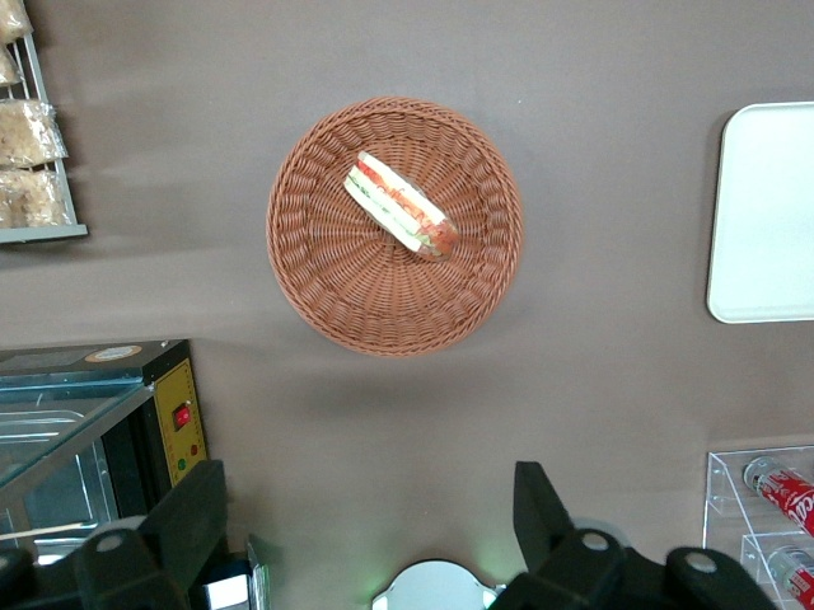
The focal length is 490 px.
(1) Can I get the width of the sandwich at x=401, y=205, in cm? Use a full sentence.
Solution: To fit around the sandwich at x=401, y=205, the fingers should spread 5 cm.
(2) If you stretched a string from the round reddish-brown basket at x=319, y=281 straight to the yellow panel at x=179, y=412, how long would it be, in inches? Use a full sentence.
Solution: The Euclidean distance from the round reddish-brown basket at x=319, y=281 to the yellow panel at x=179, y=412 measures 9 in.
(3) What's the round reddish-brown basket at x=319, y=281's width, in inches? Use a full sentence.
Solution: Width-wise, the round reddish-brown basket at x=319, y=281 comes in at 11 in.
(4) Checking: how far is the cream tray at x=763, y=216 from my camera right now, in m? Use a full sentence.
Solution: Along the camera's viewing axis, the cream tray at x=763, y=216 is 0.61 m out.
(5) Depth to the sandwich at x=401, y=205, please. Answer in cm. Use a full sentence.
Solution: From where the picture was taken, the sandwich at x=401, y=205 is about 51 cm away.
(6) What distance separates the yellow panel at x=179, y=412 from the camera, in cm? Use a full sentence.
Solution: Relative to the camera, the yellow panel at x=179, y=412 sits at a depth of 60 cm.
